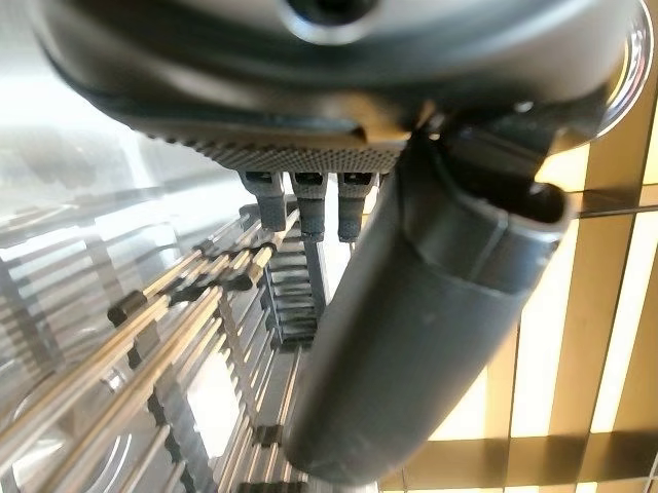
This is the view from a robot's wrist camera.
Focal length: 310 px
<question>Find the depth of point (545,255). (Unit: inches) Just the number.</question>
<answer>1.9</answer>
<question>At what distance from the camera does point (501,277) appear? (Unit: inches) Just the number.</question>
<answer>1.9</answer>
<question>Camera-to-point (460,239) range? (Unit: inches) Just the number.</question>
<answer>1.8</answer>
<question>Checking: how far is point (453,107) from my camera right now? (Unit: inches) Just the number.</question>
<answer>1.9</answer>
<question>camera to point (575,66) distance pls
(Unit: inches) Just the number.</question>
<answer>1.7</answer>
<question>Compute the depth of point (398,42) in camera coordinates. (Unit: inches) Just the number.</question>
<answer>1.6</answer>
